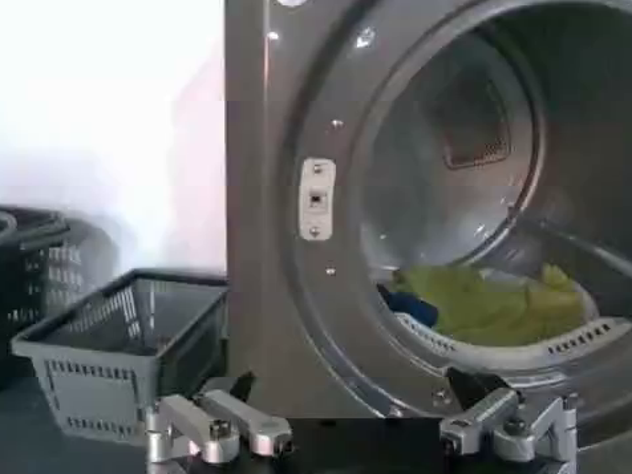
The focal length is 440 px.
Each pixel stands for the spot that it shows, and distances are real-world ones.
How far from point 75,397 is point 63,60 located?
39.6 centimetres

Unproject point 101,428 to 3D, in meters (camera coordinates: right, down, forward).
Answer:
(-0.221, 0.197, 0.451)

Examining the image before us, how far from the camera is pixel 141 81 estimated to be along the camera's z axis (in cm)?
54.2

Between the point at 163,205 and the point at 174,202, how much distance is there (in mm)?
15

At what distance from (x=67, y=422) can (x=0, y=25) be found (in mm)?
471

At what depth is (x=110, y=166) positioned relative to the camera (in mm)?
577

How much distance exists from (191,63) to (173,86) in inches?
1.47

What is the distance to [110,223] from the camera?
601 mm

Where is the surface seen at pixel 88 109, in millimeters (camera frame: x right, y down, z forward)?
(-286, -160, 557)

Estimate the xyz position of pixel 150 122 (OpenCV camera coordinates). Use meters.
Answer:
(-0.207, -0.143, 0.555)

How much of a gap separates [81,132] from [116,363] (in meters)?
0.31

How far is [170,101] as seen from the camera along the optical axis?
54.5 cm

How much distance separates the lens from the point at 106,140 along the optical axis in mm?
567

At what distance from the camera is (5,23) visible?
1.758 ft

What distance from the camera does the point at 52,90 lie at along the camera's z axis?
55.5 centimetres

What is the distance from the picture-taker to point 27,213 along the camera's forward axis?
1.997 feet

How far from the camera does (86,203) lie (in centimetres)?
59.6

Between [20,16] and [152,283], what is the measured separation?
357mm
